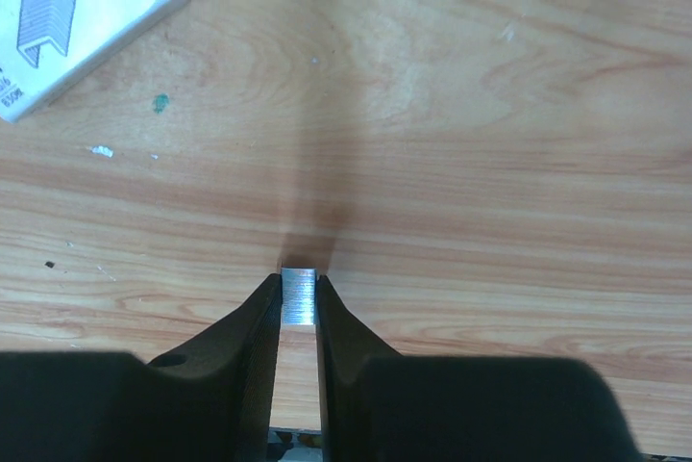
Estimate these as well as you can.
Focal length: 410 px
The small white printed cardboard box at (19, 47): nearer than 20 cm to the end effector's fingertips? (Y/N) Y
